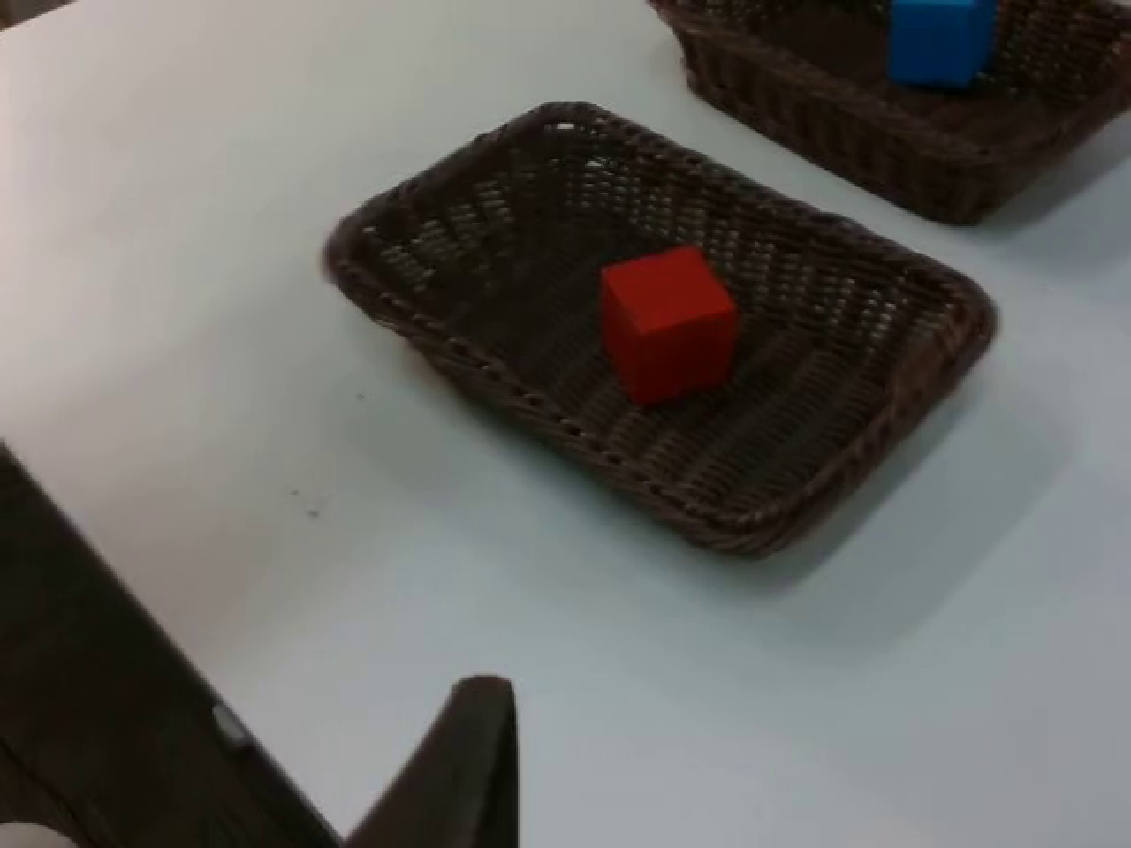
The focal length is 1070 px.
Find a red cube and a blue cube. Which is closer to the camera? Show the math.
Red cube: at (667, 322), depth ≈ 48.9 cm
Blue cube: at (939, 36), depth ≈ 65.8 cm
Compare the depths: 48.9 < 65.8
Answer: red cube
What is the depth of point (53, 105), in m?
0.77
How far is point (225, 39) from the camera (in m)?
0.82
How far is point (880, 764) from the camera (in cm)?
41.1
